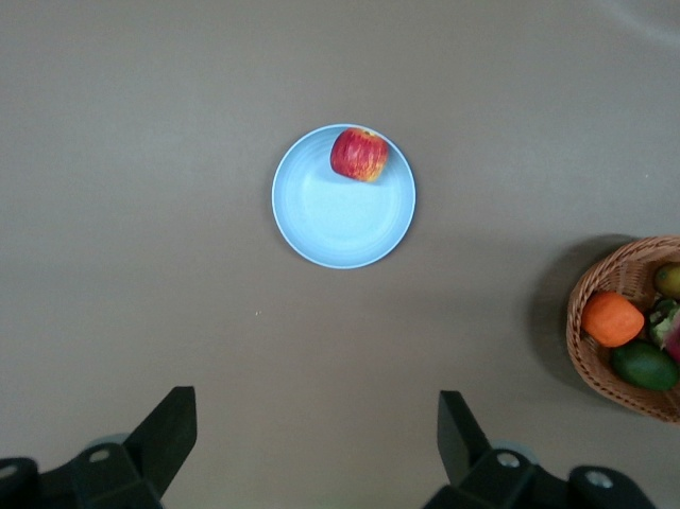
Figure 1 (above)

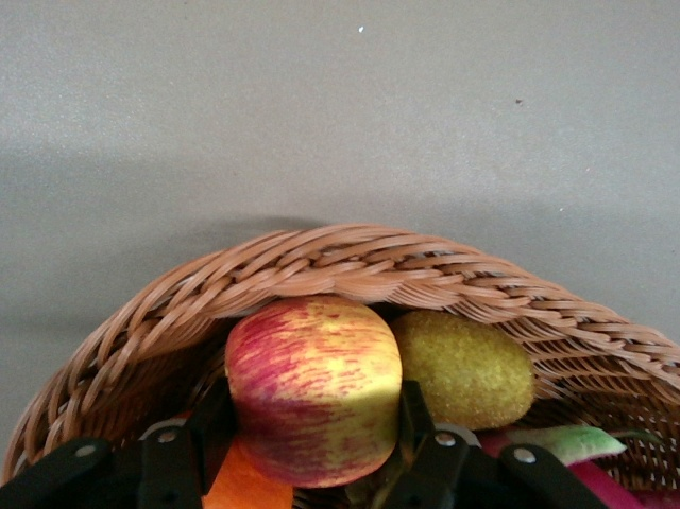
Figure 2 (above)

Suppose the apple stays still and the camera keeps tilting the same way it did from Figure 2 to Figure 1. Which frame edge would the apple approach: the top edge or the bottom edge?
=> the top edge
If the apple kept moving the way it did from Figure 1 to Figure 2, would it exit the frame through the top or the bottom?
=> the bottom
